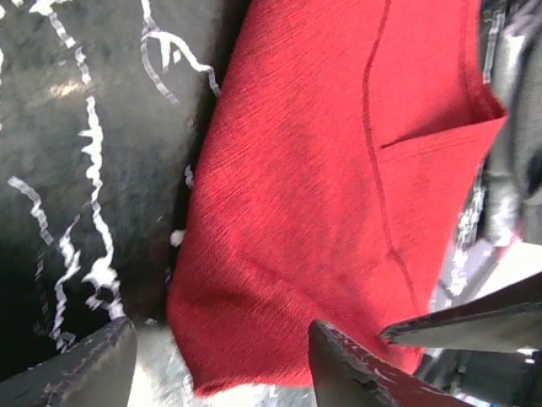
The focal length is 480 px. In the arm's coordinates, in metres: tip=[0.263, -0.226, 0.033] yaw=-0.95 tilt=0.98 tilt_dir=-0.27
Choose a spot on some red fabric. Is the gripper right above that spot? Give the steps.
Red fabric: pixel (357, 122)
Going straight down, the gripper lands at: (193, 320)
Offset right in the image ~ 0.109 m
Offset up in the image ~ 0.062 m
Image right, in the arm's axes = (cos(yaw), sin(yaw)) = (cos(-0.95), sin(-0.95)) = (0.582, -0.813)
Image up, in the arm's axes = (-sin(yaw), cos(yaw)) = (0.813, 0.582)
Move = offset right * image right + offset up * image up = 0.109 * (0.582, -0.813) + 0.062 * (0.813, 0.582) = (0.114, -0.053) m
Target = tip + move = (0.263, -0.226) + (0.114, -0.053) = (0.377, -0.279) m
Length of the move = sqrt(0.114**2 + (-0.053)**2) = 0.126 m
Lined up (within 0.02 m)? 0.126 >= 0.02, so no
